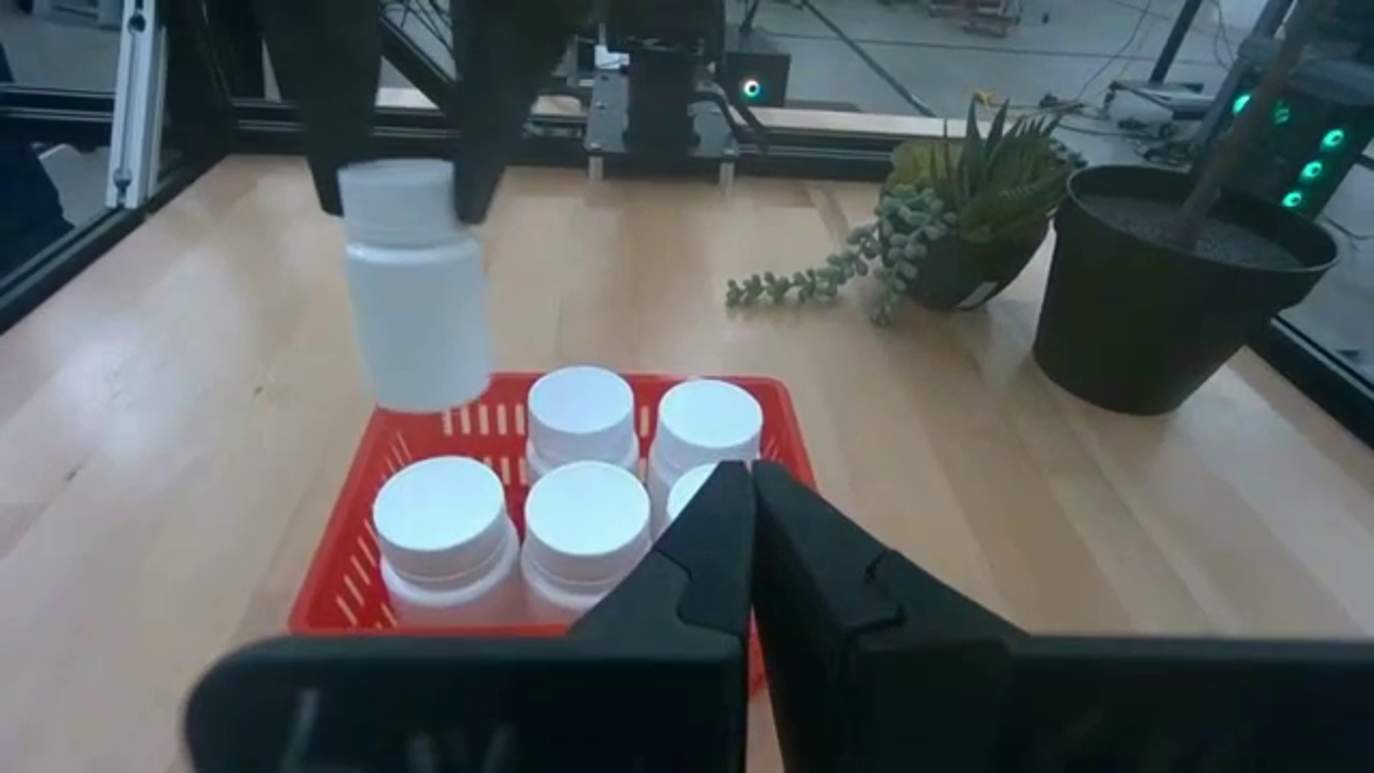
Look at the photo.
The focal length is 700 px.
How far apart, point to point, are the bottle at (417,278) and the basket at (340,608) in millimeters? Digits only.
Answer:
97
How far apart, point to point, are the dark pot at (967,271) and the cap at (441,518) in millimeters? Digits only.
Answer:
334
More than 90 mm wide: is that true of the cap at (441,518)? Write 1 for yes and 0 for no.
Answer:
0
